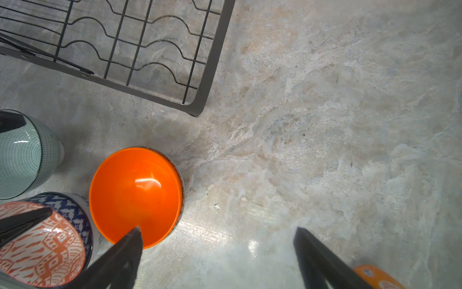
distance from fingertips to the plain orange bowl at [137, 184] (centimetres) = 17.4
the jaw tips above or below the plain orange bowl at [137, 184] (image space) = below
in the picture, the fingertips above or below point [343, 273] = above
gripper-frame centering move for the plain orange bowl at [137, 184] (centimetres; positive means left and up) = [11.2, -6.0]
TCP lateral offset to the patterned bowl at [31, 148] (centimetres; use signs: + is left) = 25.2
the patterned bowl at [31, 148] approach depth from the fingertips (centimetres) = 13.4
